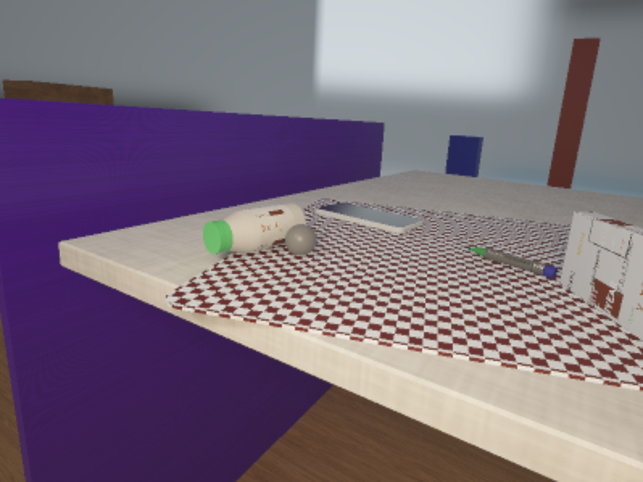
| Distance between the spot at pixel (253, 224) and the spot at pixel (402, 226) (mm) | 203 mm |
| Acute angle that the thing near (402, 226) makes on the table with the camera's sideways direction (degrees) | 40 deg |
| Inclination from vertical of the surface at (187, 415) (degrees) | 0 deg |
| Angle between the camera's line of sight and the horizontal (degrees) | 17 deg |
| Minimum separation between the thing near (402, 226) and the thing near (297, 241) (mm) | 131 mm |
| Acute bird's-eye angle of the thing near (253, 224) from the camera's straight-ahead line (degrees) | 43 deg |
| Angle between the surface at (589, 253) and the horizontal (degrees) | 90 deg |
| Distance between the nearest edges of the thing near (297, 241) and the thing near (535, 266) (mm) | 168 mm |
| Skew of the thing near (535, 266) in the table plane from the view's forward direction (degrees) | 42 deg |
